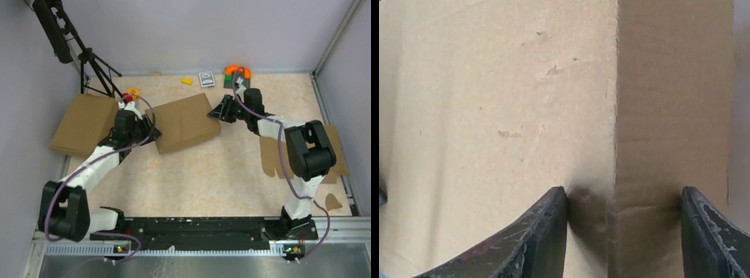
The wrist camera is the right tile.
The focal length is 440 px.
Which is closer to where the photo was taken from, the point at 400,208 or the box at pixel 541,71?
the box at pixel 541,71

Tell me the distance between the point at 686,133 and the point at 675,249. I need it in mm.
38 mm

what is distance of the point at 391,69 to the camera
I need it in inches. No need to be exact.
12 in

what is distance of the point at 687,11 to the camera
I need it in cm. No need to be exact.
14 cm

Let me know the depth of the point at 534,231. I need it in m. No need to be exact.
0.10 m

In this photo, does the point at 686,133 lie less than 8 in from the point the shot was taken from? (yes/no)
yes

